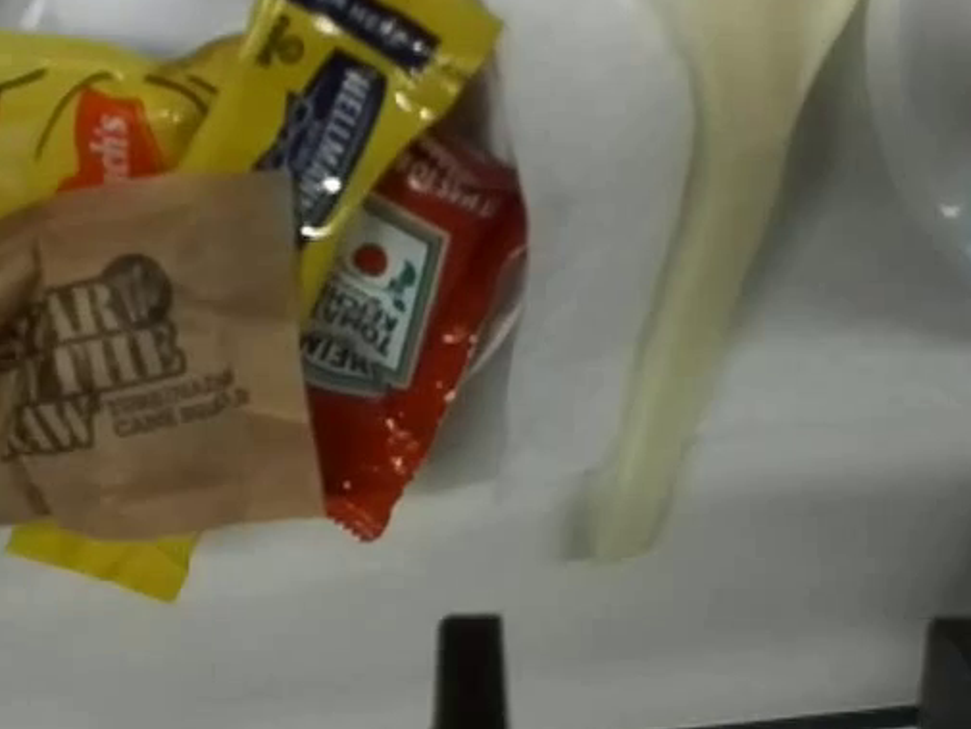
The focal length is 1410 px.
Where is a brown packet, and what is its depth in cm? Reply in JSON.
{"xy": [112, 316], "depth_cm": 17.4}
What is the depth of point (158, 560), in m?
0.218
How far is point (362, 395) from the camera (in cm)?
20.4
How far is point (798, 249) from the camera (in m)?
0.215
